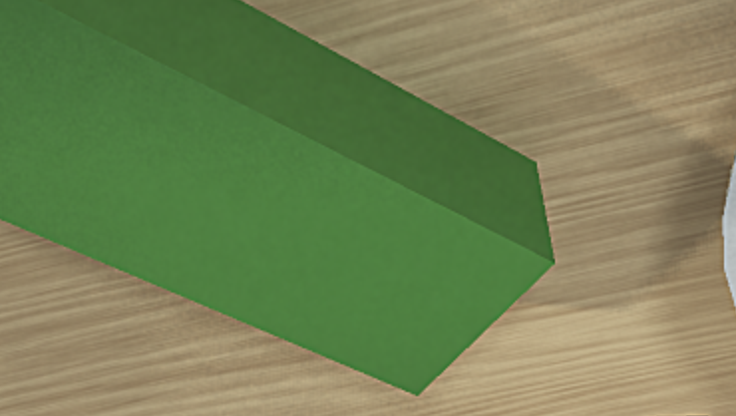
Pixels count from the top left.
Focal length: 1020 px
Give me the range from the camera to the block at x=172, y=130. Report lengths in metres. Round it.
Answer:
~0.17 m
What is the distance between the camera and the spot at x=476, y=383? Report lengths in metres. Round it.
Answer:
~0.26 m
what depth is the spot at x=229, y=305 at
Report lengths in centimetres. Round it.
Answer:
~20 cm
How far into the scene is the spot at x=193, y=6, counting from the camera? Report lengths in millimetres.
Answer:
~178 mm
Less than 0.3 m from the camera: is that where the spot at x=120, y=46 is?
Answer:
yep
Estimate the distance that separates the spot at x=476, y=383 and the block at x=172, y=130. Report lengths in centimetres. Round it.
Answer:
~12 cm
